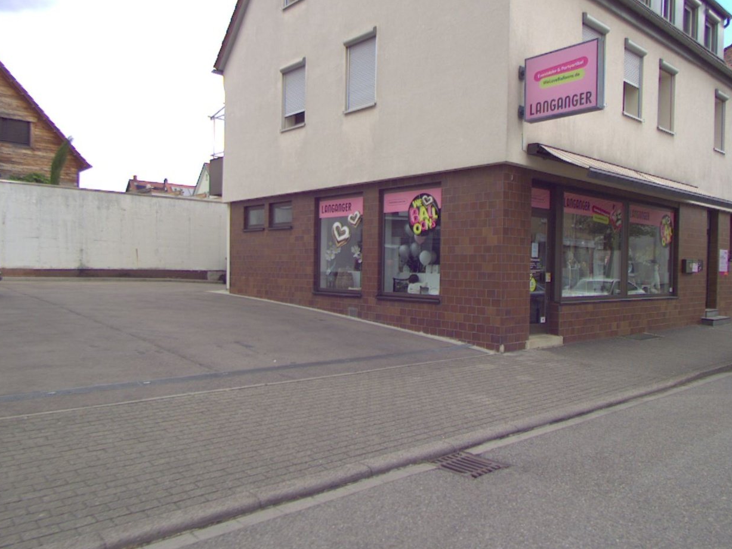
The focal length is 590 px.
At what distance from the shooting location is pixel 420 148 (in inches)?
444

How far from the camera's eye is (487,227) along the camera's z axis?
10392 mm

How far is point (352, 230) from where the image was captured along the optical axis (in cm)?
1543

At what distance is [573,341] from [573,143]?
11.8ft

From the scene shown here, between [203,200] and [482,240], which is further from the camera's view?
[203,200]

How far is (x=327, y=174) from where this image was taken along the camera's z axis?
523 inches

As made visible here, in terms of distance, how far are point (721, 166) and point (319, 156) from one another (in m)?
11.2

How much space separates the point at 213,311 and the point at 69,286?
7224 mm

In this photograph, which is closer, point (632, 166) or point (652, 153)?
point (632, 166)

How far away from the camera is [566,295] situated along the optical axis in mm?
11674

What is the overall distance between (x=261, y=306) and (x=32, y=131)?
20.3m

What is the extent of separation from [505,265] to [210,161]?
11.3 metres

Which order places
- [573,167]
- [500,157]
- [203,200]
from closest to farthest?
[500,157] → [573,167] → [203,200]

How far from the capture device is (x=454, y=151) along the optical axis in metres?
10.7

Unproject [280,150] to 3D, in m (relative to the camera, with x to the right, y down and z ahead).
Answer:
(-2.13, -2.98, 14.68)

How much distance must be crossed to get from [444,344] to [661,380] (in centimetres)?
334

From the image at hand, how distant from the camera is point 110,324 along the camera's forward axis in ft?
32.8

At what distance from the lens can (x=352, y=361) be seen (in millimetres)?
8390

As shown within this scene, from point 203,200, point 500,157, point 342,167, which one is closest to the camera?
point 500,157

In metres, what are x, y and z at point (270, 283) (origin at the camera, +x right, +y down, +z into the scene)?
(-2.48, 0.21, 15.29)

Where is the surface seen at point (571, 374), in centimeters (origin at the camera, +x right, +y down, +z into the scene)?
(288, 135, 848)

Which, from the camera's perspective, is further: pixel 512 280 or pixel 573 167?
pixel 573 167

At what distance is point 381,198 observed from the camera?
12386mm
